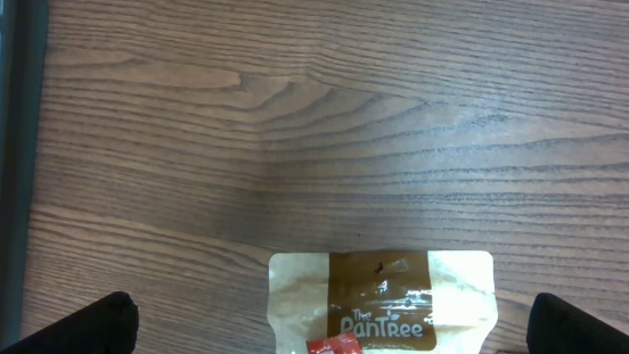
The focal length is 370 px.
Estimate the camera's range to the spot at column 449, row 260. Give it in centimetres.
25 centimetres
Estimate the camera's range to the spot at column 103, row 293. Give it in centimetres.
29 centimetres
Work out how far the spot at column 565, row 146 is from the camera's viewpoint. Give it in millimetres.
239 millimetres
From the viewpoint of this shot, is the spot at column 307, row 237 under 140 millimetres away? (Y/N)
N
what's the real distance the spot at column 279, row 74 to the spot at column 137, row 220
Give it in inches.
6 inches
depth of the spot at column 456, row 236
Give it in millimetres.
251 millimetres
